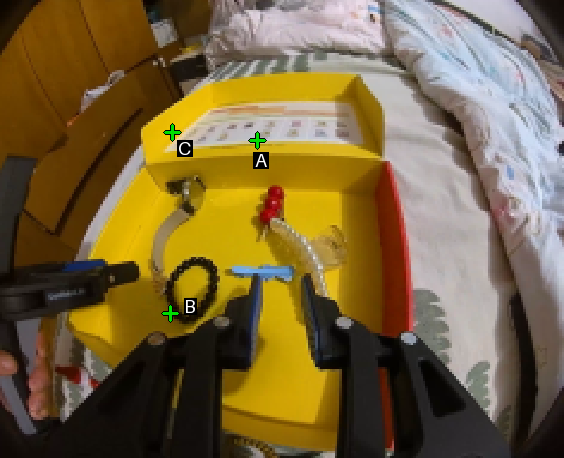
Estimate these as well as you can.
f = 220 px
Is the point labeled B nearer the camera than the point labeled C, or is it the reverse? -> point labeled B
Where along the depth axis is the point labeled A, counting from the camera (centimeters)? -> 26.0
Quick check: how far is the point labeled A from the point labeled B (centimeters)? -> 22.7
